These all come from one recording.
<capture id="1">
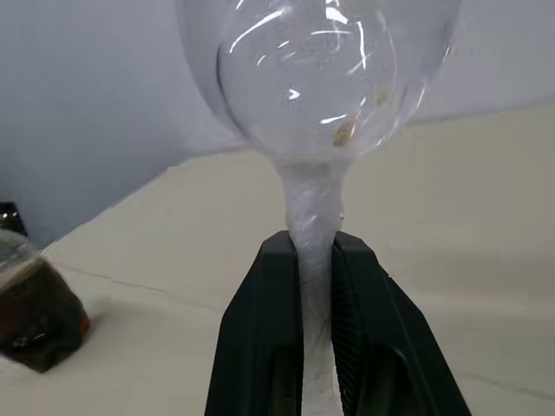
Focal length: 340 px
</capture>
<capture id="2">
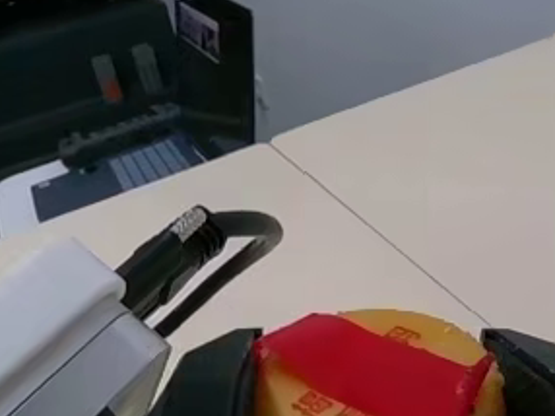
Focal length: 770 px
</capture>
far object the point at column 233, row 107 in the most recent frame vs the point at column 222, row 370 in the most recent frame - The point at column 233, row 107 in the most recent frame
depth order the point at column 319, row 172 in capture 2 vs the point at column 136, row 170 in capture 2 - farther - The point at column 136, row 170 in capture 2
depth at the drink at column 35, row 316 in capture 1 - 287 millimetres
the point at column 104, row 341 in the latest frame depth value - 117 millimetres
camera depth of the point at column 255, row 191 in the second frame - 623 millimetres
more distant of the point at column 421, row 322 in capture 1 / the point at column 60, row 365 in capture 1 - The point at column 60, row 365 in capture 1
